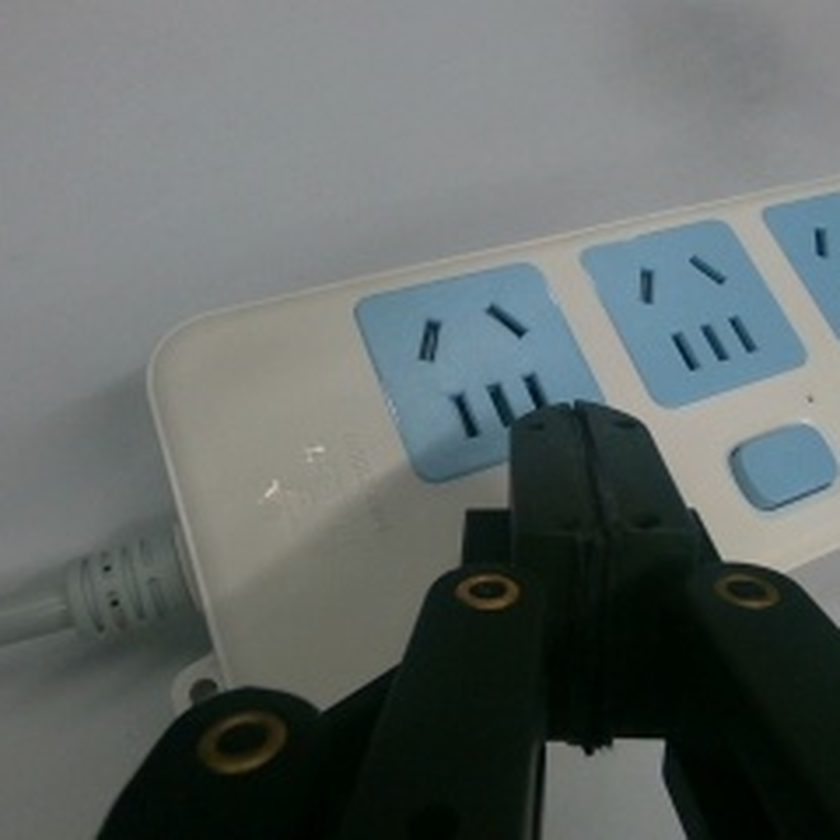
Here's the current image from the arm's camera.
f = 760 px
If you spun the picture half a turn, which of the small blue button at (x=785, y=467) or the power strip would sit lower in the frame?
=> the power strip
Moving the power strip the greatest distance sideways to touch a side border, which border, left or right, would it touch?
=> left
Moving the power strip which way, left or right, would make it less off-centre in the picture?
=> left
